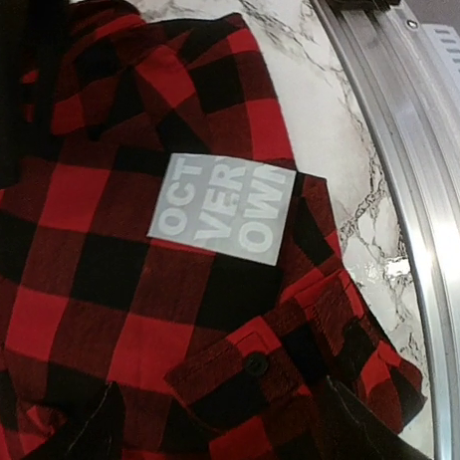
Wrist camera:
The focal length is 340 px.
What is the position of the black button in inches, measured from the camera along the axes x right, y down, z forward?
(0.7, 2.5, 5.8)
What translation, in inches, carries the fingertip point onto the small sewn label? Express it along the camera axes: x right, y down, z forward.
(0.1, -2.5, 3.2)
